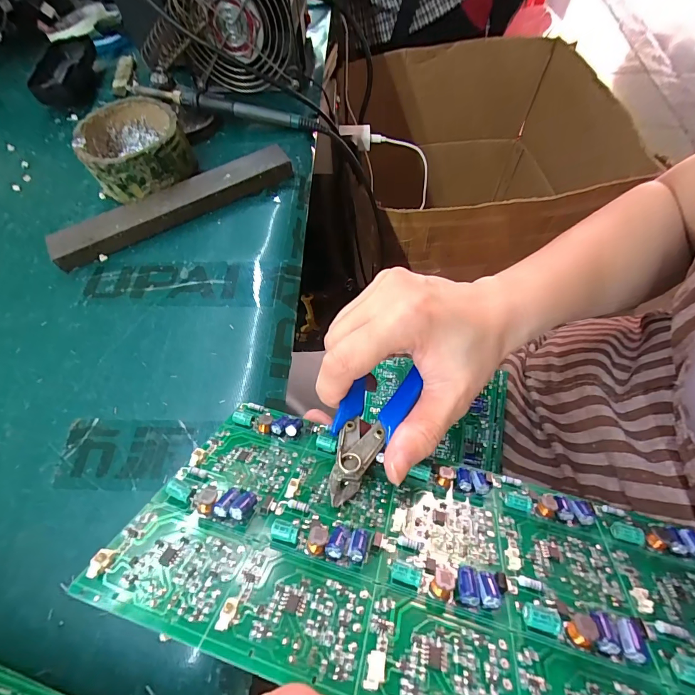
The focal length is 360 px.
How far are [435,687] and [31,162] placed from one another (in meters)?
0.51

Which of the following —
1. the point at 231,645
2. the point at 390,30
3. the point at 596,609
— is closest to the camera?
the point at 231,645

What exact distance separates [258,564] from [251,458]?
0.05 metres

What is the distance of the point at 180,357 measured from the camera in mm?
257

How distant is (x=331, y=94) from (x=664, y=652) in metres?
0.60

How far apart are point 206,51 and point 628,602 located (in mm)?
508

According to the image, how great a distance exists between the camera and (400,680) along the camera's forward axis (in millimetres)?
102

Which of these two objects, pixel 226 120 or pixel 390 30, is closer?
pixel 226 120

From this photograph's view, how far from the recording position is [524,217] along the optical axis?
0.61m

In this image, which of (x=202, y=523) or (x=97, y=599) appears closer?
(x=97, y=599)

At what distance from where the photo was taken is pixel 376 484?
165mm

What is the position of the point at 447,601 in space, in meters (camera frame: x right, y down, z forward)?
(0.034, 0.086, 0.123)

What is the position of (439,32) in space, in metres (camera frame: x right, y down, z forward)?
(0.182, -0.625, 0.721)

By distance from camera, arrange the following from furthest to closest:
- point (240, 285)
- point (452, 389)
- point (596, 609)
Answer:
point (240, 285)
point (452, 389)
point (596, 609)

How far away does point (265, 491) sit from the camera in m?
0.15

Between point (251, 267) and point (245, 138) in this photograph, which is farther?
point (245, 138)

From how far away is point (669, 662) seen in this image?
11.5cm

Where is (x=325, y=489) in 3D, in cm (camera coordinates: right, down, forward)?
(-0.9, 6.2, 15.9)

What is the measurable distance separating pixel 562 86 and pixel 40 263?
1.04m

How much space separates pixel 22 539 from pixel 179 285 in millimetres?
184

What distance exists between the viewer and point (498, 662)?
109 mm

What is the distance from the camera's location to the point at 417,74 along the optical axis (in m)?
0.79

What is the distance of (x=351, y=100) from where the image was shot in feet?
2.82
